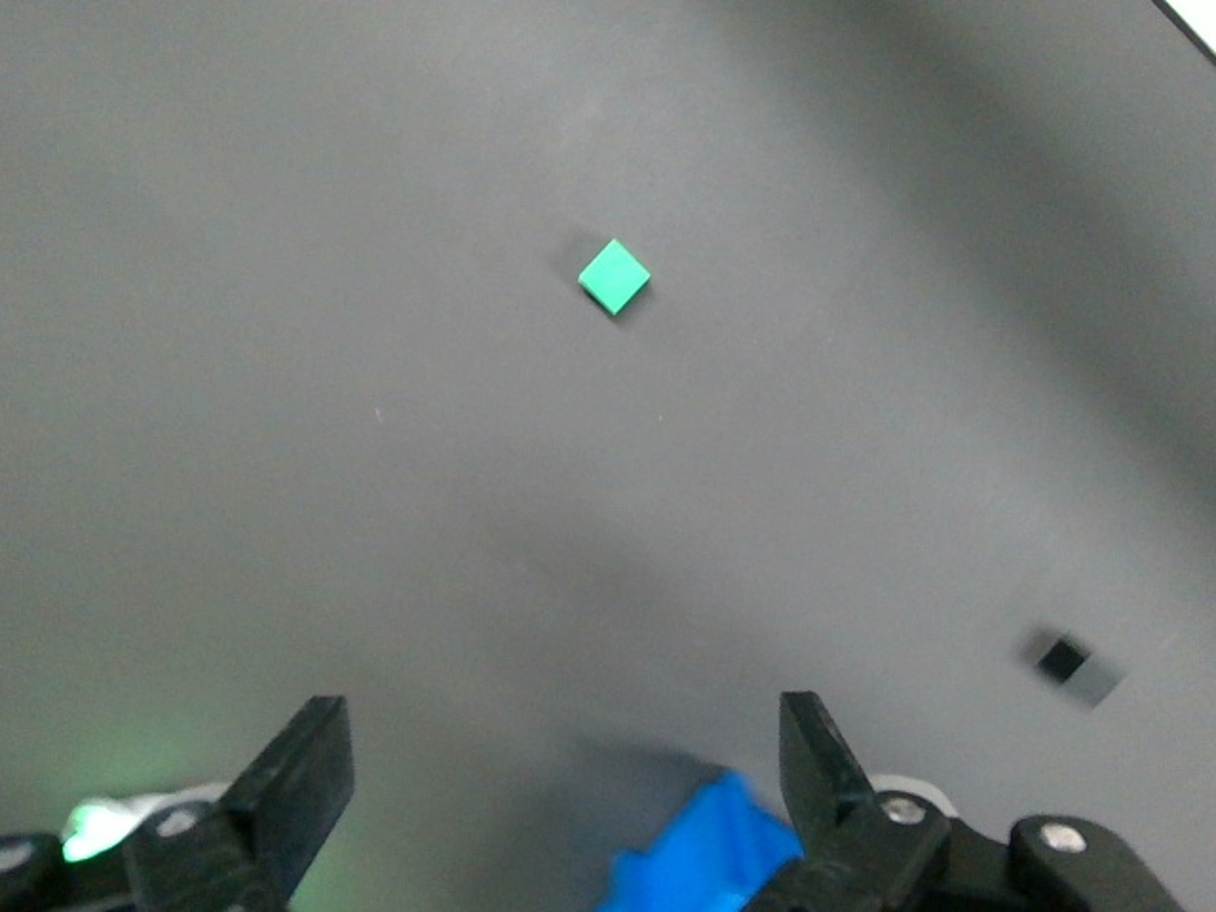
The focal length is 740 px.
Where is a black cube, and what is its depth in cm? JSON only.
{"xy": [1064, 658], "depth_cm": 58.9}
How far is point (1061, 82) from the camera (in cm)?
49.7
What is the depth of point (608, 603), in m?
0.585
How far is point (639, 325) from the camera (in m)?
0.538
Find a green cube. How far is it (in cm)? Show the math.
Location: (612, 280)
Endpoints: (592, 300), (635, 257)
Span in pixels = √((635 - 592)² + (300 - 257)²) = 61 px
Real span ≈ 4.2 cm
Depth = focal length × real span / span in pixels = 740 × 4.2 / 61 = 51.0 cm
